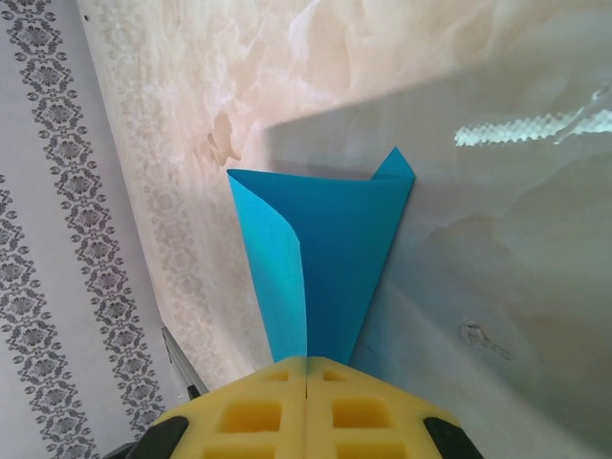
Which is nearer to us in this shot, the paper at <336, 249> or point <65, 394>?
paper at <336, 249>
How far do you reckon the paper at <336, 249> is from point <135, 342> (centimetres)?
72.1
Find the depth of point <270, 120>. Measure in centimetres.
15.3
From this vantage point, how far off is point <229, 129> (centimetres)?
19.2
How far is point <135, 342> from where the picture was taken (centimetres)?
70.7
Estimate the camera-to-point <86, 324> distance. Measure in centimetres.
66.2
